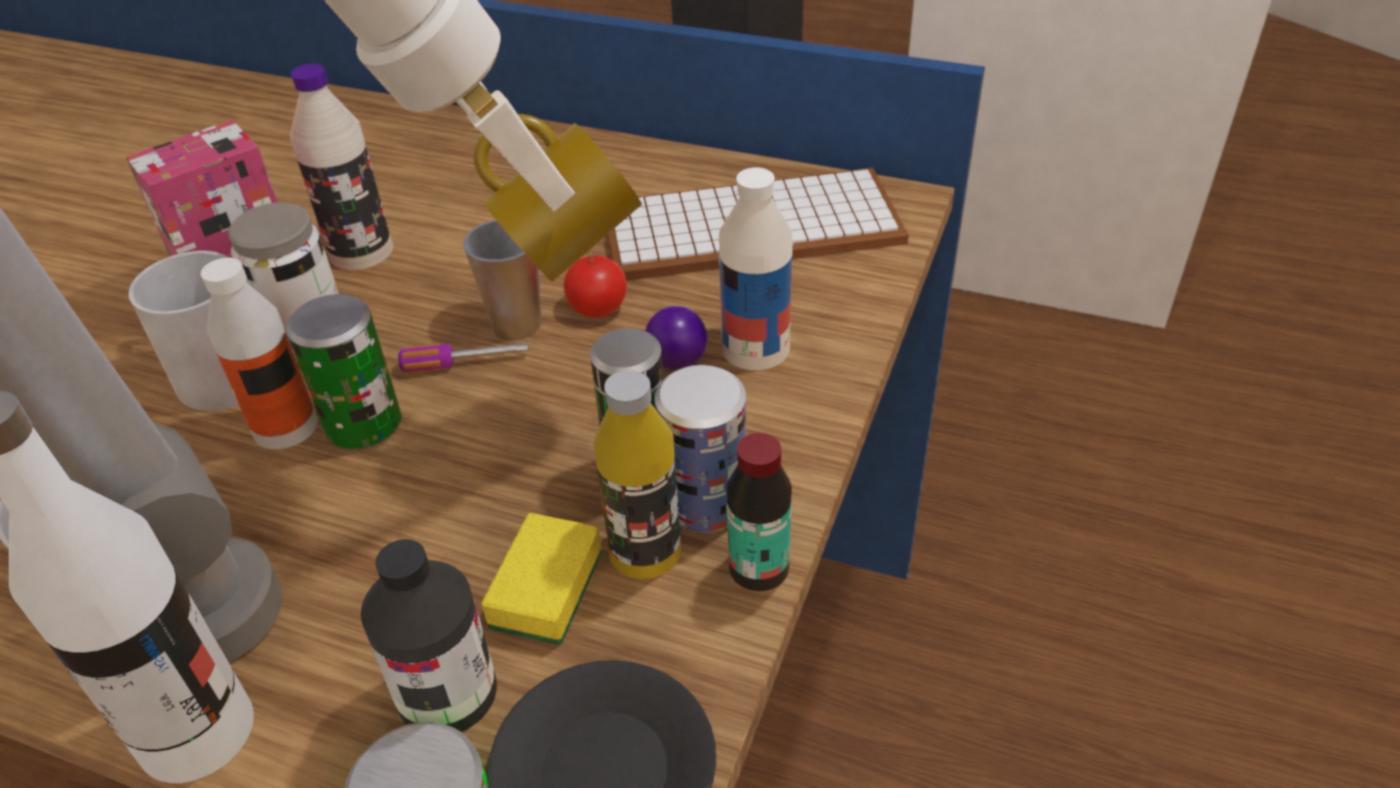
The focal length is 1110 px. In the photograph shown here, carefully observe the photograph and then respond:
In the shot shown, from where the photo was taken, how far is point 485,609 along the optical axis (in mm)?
785

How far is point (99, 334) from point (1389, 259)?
7.523ft

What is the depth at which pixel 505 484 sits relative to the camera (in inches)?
35.72

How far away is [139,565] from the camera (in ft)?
2.025

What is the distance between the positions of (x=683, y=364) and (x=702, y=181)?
329mm

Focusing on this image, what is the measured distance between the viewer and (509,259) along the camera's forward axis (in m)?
0.969

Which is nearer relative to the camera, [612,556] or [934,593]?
[612,556]

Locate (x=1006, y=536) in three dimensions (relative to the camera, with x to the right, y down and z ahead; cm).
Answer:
(48.3, 22.5, 174.4)

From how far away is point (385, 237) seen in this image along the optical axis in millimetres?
1136

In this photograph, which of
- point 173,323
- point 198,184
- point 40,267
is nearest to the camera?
point 40,267

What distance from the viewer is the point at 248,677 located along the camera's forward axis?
0.781 meters

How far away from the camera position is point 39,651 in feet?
2.635

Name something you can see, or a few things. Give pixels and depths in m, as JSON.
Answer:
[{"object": "mug", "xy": [574, 216], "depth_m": 0.775}, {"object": "bottle", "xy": [257, 358], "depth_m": 0.881}]

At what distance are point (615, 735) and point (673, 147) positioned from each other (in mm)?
755

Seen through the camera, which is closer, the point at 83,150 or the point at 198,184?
the point at 198,184

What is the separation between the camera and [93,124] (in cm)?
137.6

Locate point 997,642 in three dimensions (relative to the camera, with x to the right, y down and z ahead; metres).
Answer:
(0.431, 0.360, 1.602)

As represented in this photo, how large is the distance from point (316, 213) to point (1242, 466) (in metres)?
1.506
